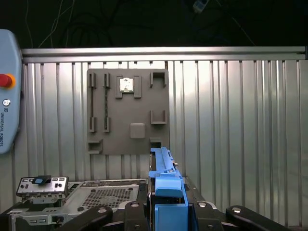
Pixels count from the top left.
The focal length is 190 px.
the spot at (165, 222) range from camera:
11.3cm
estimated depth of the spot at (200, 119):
49.9cm
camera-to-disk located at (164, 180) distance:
12.4cm
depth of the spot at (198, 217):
9.7cm
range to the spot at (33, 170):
48.4cm
